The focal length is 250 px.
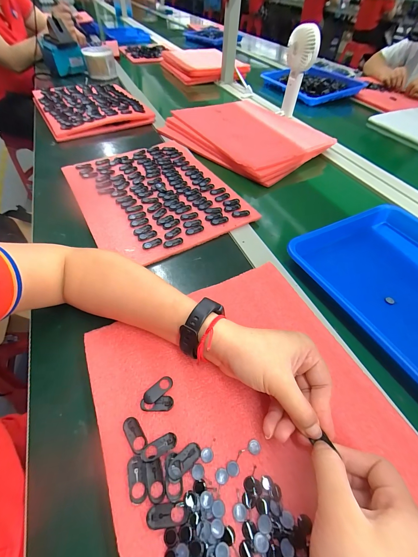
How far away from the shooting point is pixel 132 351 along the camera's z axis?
278mm

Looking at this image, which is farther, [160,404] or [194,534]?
[160,404]

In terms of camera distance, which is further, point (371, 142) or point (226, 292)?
point (371, 142)

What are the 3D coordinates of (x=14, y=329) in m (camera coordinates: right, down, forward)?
(-0.451, 0.118, 0.574)

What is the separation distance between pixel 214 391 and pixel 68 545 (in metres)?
0.211

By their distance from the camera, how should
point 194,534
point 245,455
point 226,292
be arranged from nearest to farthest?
point 194,534
point 245,455
point 226,292

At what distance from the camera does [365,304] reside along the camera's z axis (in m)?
0.338

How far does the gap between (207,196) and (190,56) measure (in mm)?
1130

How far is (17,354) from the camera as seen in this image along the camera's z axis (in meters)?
0.677

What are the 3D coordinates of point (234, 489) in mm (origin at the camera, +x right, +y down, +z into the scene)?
(21, 174, 205)

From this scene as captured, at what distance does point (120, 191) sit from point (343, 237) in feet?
1.340

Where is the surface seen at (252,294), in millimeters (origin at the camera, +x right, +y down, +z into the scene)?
(58, 21, 329)

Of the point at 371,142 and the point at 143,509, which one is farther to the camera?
the point at 371,142

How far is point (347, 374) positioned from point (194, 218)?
31.0 cm

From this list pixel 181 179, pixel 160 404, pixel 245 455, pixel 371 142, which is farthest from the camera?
pixel 371 142

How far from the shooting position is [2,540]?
0.593 feet

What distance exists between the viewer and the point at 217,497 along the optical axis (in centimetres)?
20.0

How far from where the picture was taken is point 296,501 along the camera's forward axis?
201mm

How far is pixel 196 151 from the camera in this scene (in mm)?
610

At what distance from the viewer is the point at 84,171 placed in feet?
1.679

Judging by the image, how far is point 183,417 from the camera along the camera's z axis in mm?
237

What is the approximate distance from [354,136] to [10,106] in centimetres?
163.1

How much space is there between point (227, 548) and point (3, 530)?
167 mm
